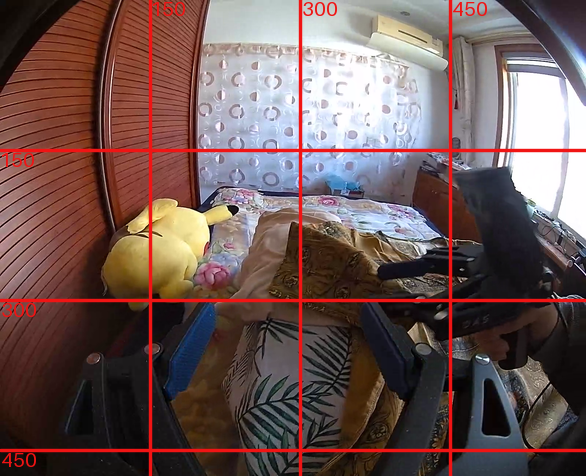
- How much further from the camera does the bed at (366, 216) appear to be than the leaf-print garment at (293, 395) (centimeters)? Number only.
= 112.0
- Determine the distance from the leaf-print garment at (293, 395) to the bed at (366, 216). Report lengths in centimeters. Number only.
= 125.5
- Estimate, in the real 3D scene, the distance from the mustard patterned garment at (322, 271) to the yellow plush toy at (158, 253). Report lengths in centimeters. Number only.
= 37.9
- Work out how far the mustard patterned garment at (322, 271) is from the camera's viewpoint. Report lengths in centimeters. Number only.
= 26.0
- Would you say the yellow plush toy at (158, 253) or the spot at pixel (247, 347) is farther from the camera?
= yellow plush toy at (158, 253)
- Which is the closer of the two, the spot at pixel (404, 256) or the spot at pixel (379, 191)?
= spot at pixel (404, 256)
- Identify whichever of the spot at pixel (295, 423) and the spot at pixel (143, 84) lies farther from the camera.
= spot at pixel (143, 84)
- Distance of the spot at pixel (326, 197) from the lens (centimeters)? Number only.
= 146.2
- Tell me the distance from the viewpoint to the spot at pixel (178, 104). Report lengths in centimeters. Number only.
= 78.6
